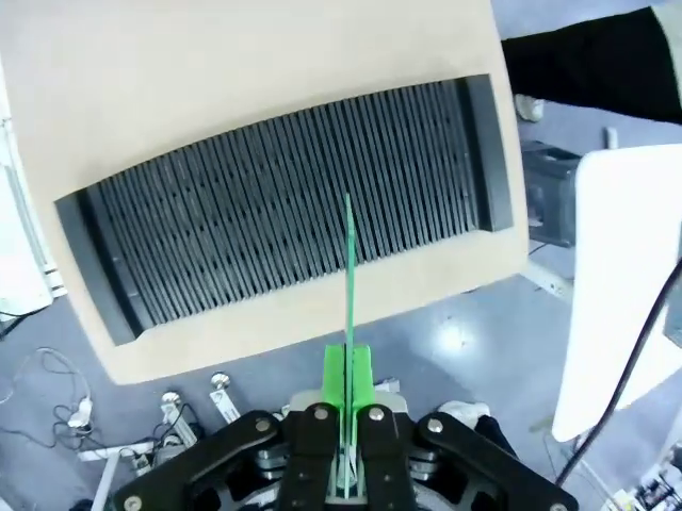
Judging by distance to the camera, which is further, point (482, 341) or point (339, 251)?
point (482, 341)

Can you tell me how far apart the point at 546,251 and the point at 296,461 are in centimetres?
171.1

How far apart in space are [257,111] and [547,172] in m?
1.002

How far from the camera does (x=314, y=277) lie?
422 mm

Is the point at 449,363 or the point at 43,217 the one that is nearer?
the point at 43,217

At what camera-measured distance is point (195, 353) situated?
0.447m

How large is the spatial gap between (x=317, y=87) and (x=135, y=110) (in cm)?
19.7

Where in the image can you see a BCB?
(348, 267)

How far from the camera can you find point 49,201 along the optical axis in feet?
1.155

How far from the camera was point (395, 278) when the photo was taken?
461 millimetres

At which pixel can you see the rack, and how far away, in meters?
[289,213], 0.393 meters

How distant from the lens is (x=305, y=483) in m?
0.079

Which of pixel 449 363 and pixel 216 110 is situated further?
pixel 449 363

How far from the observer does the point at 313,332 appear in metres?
0.465

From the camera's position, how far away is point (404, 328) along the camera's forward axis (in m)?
1.571

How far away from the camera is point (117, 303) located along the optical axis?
36.4 centimetres

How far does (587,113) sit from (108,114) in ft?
5.884

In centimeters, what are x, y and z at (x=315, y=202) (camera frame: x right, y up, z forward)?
(-2.5, 6.7, 39.5)

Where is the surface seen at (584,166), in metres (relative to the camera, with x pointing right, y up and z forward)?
(0.363, 0.149, 0.473)
